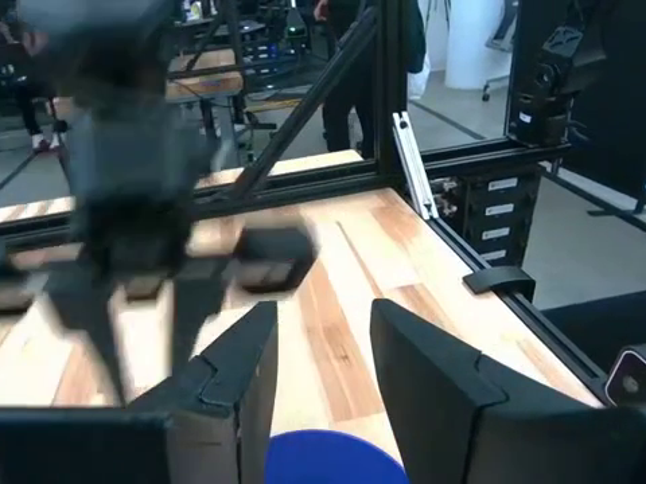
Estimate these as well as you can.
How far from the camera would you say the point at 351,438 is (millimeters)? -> Roughly 252 millimeters from the viewpoint.
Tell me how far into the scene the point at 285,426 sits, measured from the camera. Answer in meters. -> Depth: 0.321 meters.
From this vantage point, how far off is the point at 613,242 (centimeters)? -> Looks like 210.4 centimeters.
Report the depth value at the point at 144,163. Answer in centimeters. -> Depth: 19.0 centimeters.
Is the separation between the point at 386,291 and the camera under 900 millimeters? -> yes
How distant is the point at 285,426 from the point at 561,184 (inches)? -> About 110.1 inches.
